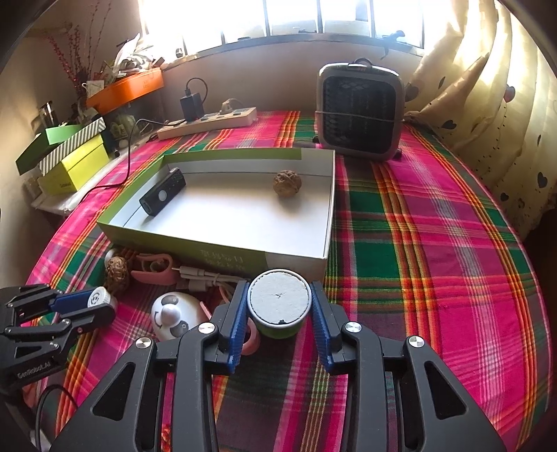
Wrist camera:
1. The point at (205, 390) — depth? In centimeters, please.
about 4.9 cm
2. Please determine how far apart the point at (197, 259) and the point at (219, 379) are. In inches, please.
about 3.5 in
